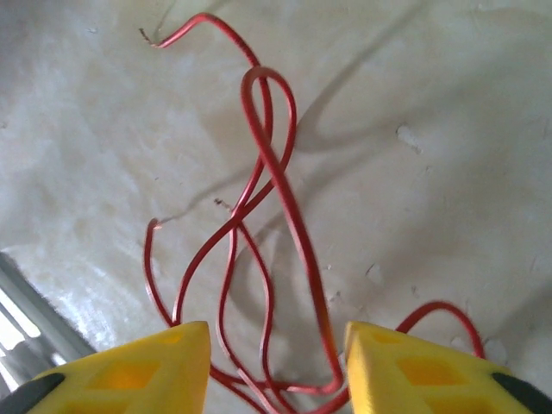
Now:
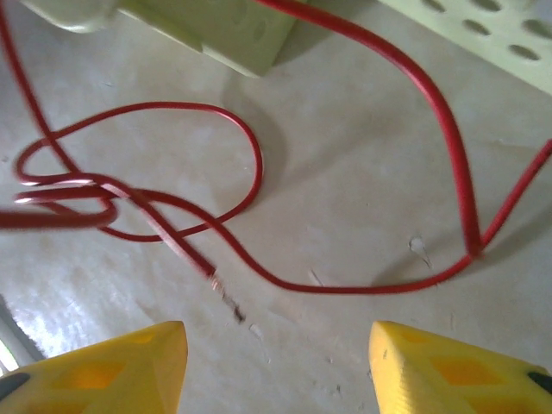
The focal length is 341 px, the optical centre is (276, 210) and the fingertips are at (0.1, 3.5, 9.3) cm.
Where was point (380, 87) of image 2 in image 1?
out of view
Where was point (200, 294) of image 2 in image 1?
[197, 222]
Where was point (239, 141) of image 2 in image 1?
[221, 62]
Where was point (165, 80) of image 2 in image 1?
[146, 15]
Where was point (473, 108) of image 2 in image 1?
out of view
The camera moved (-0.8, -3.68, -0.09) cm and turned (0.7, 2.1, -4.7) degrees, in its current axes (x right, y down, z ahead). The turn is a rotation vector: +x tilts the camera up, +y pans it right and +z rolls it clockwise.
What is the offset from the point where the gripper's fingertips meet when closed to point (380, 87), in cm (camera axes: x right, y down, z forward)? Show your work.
Match in image 1: out of view, so can't triangulate
Estimated depth ≈ 12.9 cm
Right of the camera = (x - centre x) · depth / focal length = (380 - 276) · 12.9 / 341 = 3.9 cm
Down from the camera = (y - centre y) · depth / focal length = (87 - 210) · 12.9 / 341 = -4.7 cm
From the fingertips = (right, down, depth) - fingertips = (3.9, -4.7, 12.9) - (0.1, 3.5, 9.3) = (3.8, -8.2, 3.6) cm
If I closed now, would that point be between the fingertips? no
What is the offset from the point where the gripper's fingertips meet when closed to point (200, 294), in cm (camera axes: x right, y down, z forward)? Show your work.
Match in image 1: (197, 222)
Lens distortion: small
Corrected for the turn = (197, 222) rotated by (-0.7, -2.1, 4.7) degrees = (183, 219)
Shift in y = 219 - 294 = -75 px
Pixels from centre = 219 - 210 = 9 px
Depth = (focal length · move down - pixels from centre · move ahead) / shift = (341 · (-3.68) - 9 · (-0.09)) / (-75) = (-1254.88 - (-0.81)) / (-75) = -1254.07 / (-75) = 16.7 cm
Right of the camera = (x - centre x) · depth / focal length = (200 - 276) · 16.7 / 341 = -3.7 cm
Down from the camera = (y - centre y) · depth / focal length = (294 - 210) · 16.7 / 341 = 4.1 cm
From the fingertips = (right, down, depth) - fingertips = (-3.7, 4.1, 16.7) - (0.1, 3.5, 9.3) = (-3.8, 0.6, 7.4) cm
If I closed now, would that point be between the fingertips? no
